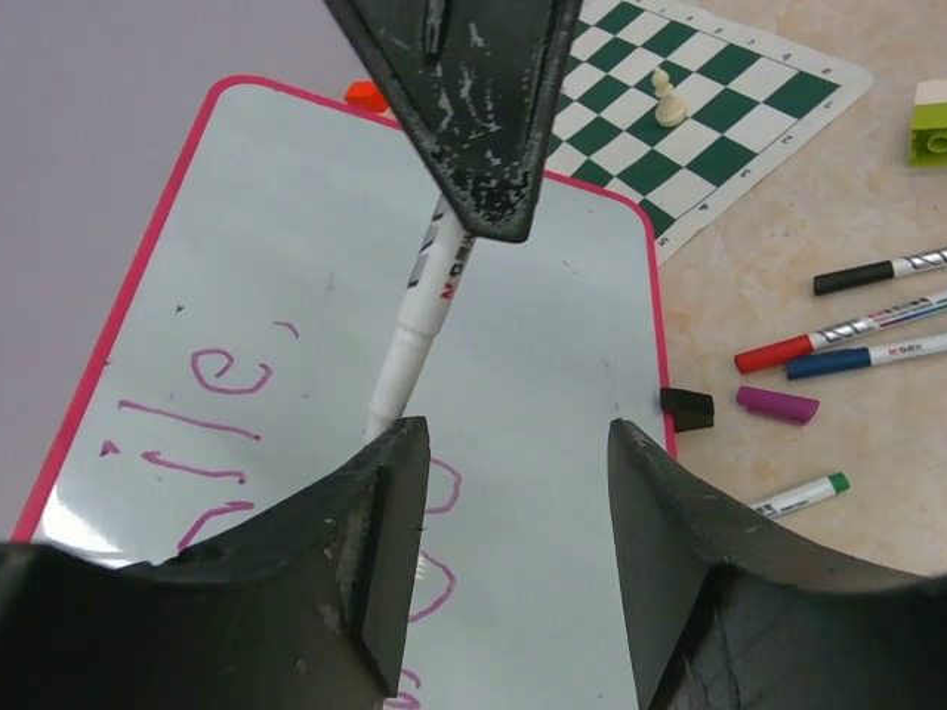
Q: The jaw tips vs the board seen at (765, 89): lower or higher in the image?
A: In the image, the jaw tips appear lower than the board seen at (765, 89).
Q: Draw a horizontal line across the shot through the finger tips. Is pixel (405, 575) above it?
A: No.
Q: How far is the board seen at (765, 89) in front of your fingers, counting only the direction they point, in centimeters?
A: 37.8 centimeters ahead.
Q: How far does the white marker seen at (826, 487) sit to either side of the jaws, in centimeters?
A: Something like 15.5 centimeters right.
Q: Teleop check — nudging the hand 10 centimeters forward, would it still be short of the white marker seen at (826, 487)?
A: No
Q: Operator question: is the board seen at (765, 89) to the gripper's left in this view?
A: No
